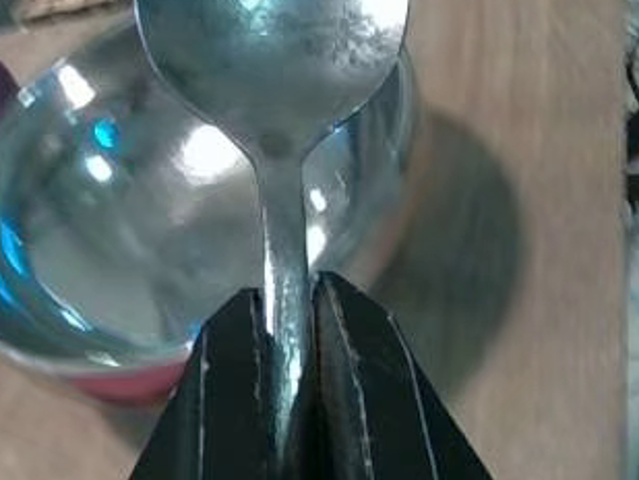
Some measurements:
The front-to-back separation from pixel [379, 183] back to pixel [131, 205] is 44 mm.
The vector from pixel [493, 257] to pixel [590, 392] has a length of 56 mm.
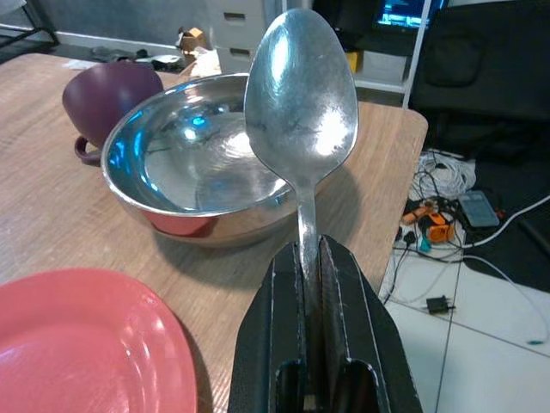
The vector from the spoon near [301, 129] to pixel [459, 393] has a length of 900 mm.
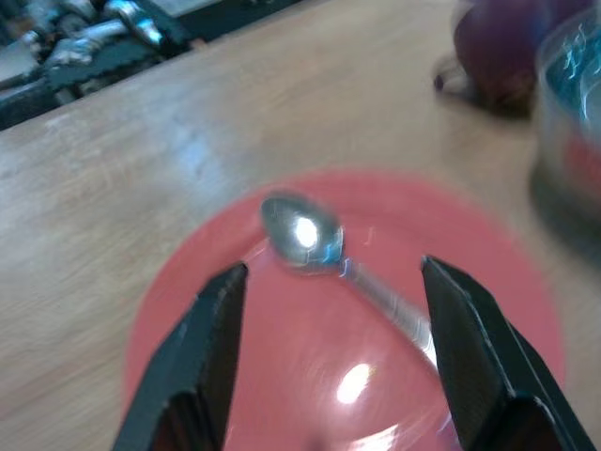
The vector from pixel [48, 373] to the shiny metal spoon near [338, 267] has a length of 171 mm.
